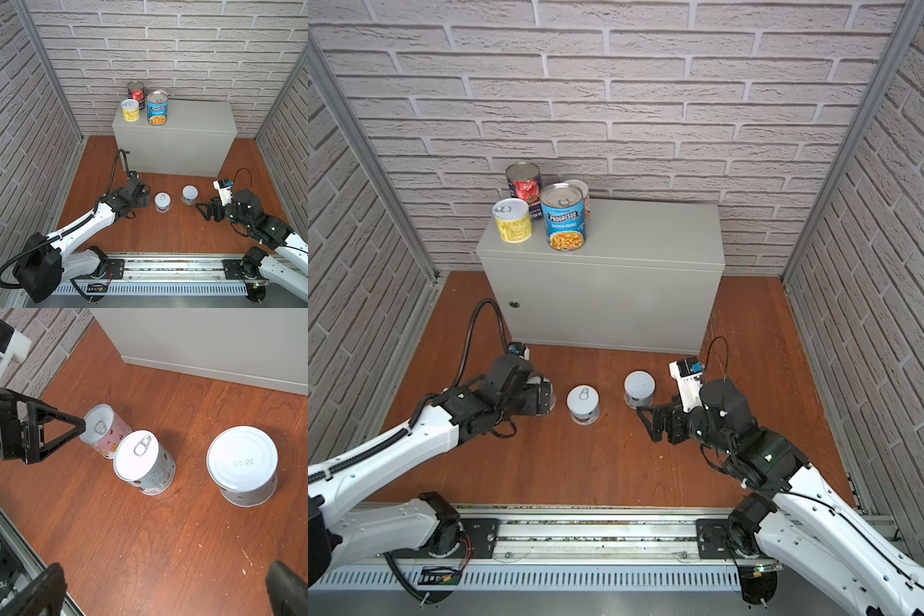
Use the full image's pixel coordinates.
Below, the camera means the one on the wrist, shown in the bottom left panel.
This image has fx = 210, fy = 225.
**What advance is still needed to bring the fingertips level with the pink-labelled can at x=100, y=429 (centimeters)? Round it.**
About 28 centimeters, forward only.

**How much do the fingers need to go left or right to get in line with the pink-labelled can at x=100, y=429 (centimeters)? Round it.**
From here, 10 centimeters to the left.

